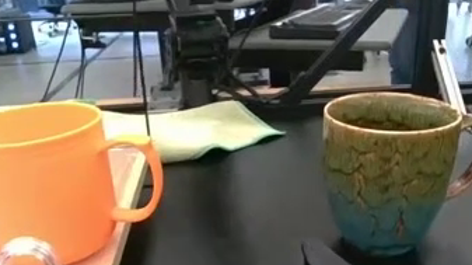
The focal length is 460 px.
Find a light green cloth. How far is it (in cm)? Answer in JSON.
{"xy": [214, 125], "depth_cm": 59.5}
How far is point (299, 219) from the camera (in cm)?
41.2
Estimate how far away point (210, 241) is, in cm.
38.8
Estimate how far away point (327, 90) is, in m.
0.713
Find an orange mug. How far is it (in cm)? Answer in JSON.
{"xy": [30, 149], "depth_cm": 24.5}
